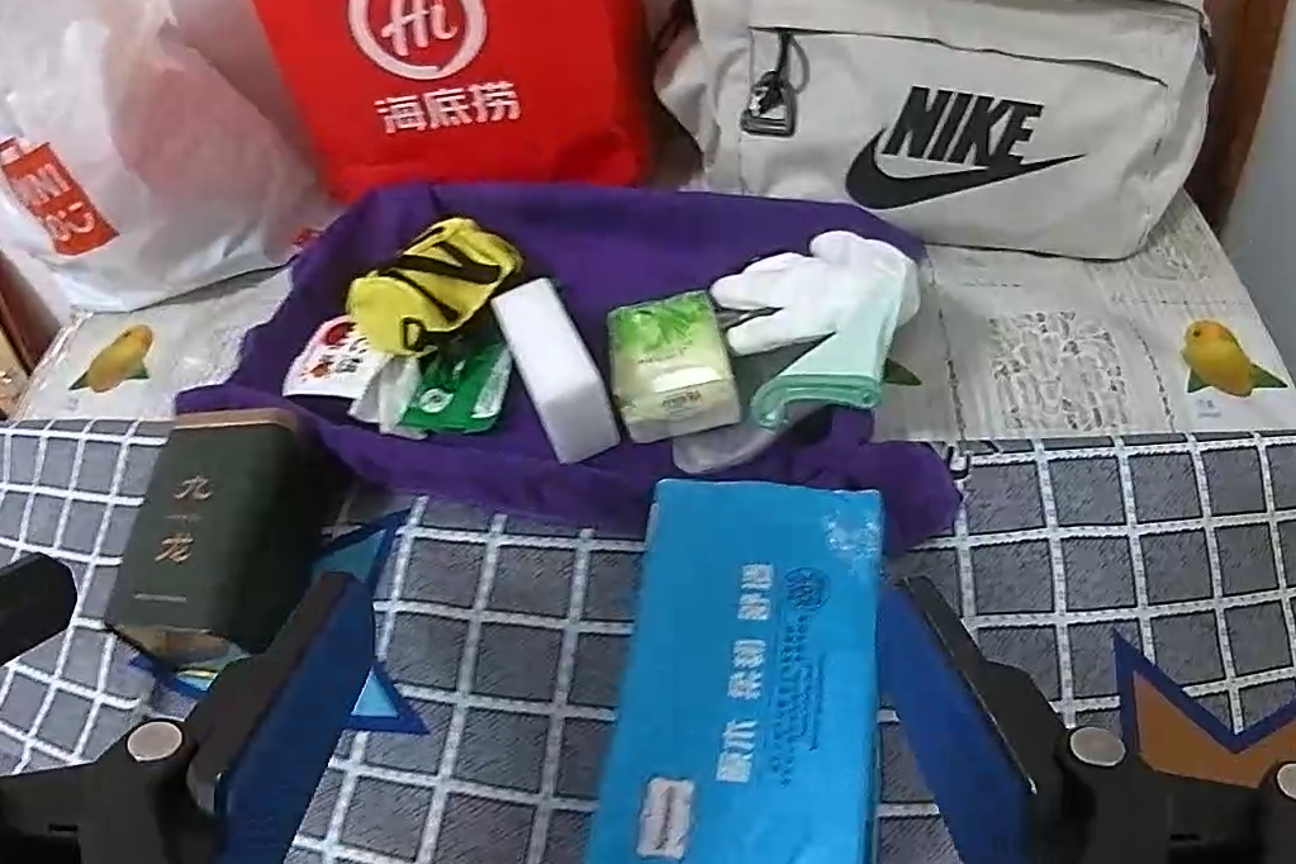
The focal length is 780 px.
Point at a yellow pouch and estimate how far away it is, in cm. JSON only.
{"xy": [427, 283], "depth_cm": 43.0}
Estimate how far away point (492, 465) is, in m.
0.344
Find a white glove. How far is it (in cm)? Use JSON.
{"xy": [811, 275], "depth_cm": 36.1}
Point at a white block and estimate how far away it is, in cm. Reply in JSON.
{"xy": [554, 371], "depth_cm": 35.0}
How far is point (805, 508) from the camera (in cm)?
28.1
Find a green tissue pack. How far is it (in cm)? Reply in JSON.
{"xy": [668, 365], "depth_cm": 37.7}
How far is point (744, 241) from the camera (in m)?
0.456
